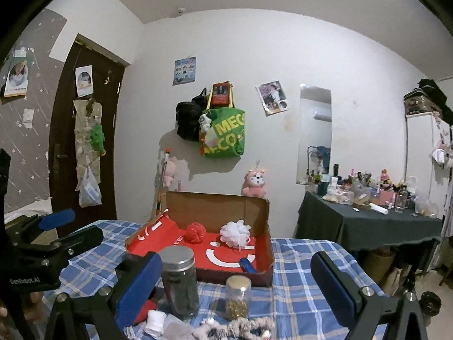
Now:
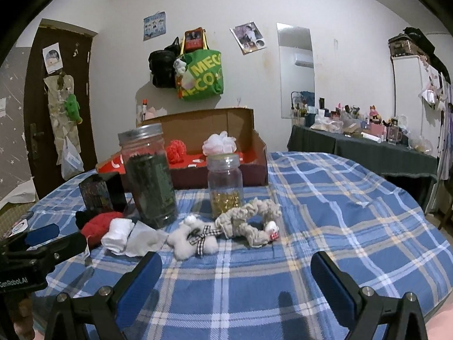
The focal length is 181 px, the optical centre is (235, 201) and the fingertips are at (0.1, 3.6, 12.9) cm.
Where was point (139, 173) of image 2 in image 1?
[173, 279]
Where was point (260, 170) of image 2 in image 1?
[267, 278]
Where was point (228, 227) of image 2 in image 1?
[236, 332]
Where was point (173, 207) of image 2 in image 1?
[197, 306]
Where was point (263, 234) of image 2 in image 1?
[259, 339]
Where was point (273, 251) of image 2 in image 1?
out of view
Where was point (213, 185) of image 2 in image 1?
[229, 294]
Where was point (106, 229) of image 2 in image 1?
[144, 317]
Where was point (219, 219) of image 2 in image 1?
[231, 325]
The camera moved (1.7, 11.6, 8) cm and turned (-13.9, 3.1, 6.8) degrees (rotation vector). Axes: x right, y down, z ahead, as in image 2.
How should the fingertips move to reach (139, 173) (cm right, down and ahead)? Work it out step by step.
In image 1: (173, 279)
Lens distortion: too large to triangulate
Estimated depth: about 18.4 cm
Right of the camera: about -11.0 cm
Down from the camera: about -3.2 cm
Offset = (right, down, depth) - fingertips = (-11.0, -3.2, 18.4) - (0.1, 3.6, 12.9) = (-11.1, -6.8, 5.5) cm
Between the fingers? no
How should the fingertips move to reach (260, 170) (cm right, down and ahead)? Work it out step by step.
In image 1: (267, 278)
Lens distortion: too large to triangulate
Estimated depth: about 30.5 cm
Right of the camera = (x - centre x) * depth / focal length = (260 - 235) * 30.5 / 181 = 4.2 cm
Down from the camera = (y - centre y) * depth / focal length = (170 - 201) * 30.5 / 181 = -5.2 cm
Offset = (right, down, depth) - fingertips = (4.2, -5.2, 30.5) - (0.1, 3.6, 12.9) = (4.1, -8.8, 17.6) cm
Between the fingers? no
